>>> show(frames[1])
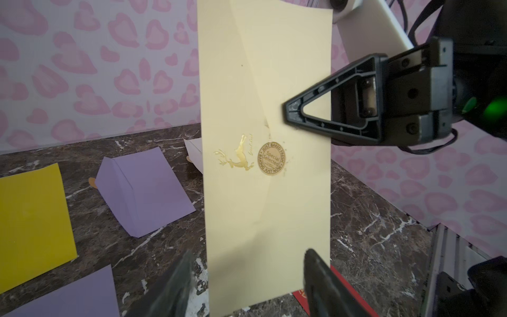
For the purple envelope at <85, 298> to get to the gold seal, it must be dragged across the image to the right.
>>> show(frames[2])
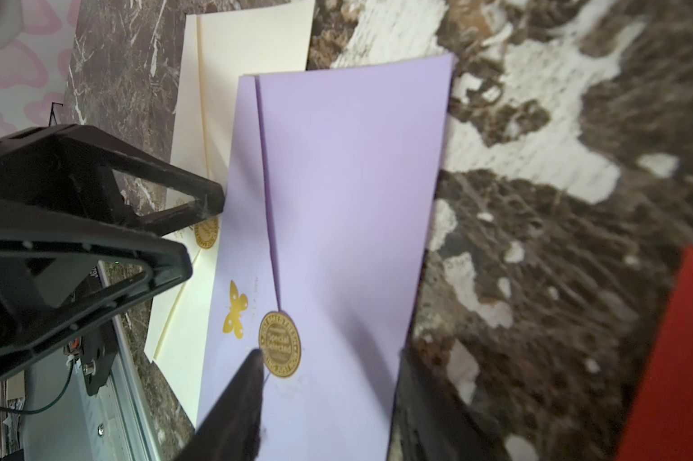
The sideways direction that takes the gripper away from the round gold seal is right.
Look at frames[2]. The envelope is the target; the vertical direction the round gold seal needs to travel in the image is up.
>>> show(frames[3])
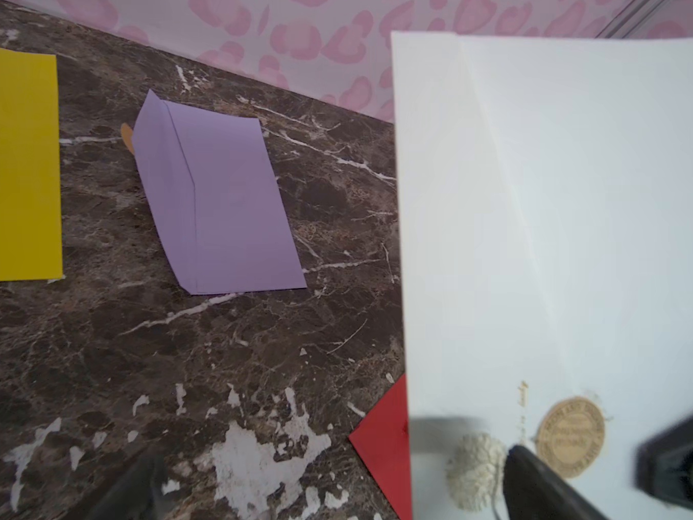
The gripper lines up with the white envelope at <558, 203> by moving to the right.
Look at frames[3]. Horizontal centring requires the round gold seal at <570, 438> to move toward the left.
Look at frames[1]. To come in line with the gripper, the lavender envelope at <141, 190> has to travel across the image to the right.
